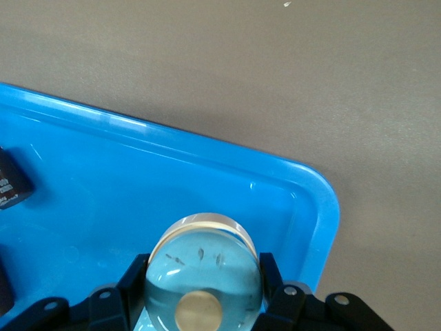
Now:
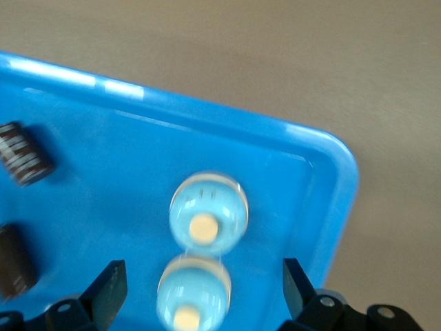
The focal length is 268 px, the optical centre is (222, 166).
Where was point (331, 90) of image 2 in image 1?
[315, 118]
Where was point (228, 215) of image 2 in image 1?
moved
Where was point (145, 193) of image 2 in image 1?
[124, 219]
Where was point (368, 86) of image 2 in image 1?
[355, 114]
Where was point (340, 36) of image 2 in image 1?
[325, 62]
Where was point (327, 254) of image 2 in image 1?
hidden
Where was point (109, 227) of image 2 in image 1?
[87, 253]
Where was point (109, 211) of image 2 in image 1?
[88, 236]
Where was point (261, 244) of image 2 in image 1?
hidden
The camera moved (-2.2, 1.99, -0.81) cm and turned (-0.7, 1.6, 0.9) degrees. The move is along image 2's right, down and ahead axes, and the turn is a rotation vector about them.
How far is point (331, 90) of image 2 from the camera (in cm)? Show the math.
Same point in image 1: (315, 118)
Lens distortion: small
With the camera's turn undone = (315, 118) rotated by (0.7, -1.6, -0.9) degrees = (306, 114)
Parallax in x = 306 − 331 = -25 px
Pixels from centre = 306 − 222 = 84 px
Depth = (focal length × move right − pixels from centre × move ahead) ÷ parallax = (268 × (-2.2) − 84 × (-0.81)) ÷ (-25) = (-589.6 − (-68.04)) ÷ (-25) = -521.56 ÷ (-25) = 20.9 cm
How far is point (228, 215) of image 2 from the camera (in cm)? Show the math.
Same point in image 1: it moved, so can't triangulate
Depth by eye ≈ 18.7 cm
